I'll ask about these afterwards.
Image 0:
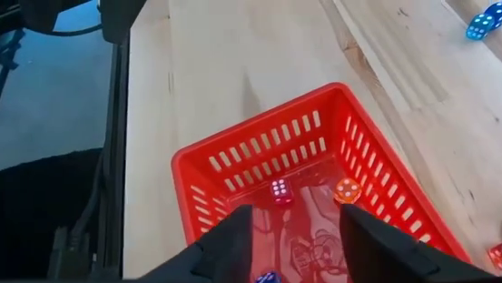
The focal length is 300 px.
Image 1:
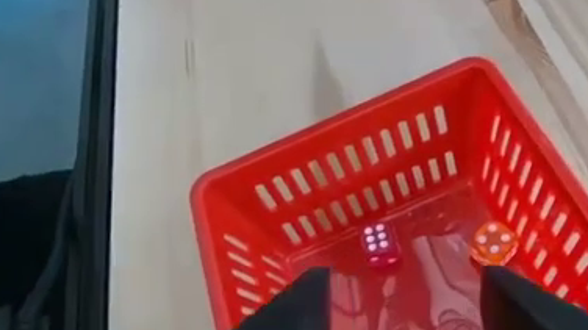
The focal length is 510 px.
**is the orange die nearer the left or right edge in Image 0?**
right

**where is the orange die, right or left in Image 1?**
right

